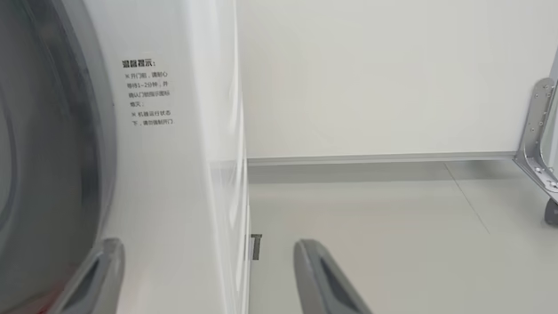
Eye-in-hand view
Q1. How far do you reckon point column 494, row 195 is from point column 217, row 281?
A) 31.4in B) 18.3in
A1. A)

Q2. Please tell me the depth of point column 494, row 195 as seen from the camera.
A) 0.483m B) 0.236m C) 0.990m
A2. C)

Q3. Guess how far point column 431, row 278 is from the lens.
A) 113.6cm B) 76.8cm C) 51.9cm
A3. B)

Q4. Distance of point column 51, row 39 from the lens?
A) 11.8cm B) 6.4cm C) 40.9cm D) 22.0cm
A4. D)

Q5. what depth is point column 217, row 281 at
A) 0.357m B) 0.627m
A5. A)

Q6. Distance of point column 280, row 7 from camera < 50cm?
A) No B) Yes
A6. A)

